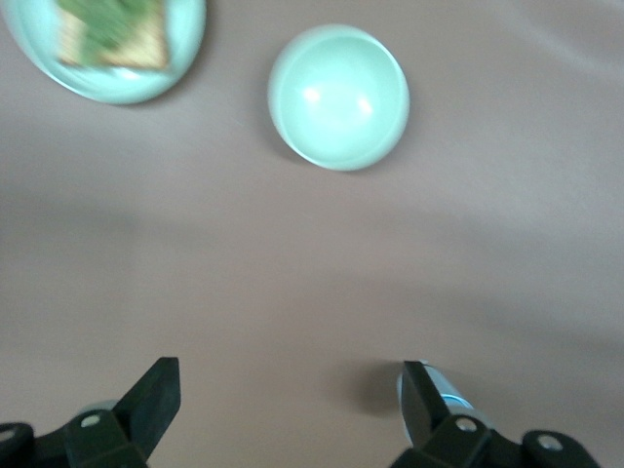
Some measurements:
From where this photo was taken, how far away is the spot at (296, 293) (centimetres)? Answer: It's about 47.8 centimetres away.
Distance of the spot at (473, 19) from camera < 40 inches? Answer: Yes
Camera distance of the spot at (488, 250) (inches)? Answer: Estimated at 18.5 inches.
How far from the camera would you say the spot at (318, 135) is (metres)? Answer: I'd estimate 0.423 metres.
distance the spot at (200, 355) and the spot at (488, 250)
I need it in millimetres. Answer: It's about 393 millimetres.
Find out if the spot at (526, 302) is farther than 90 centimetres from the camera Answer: No
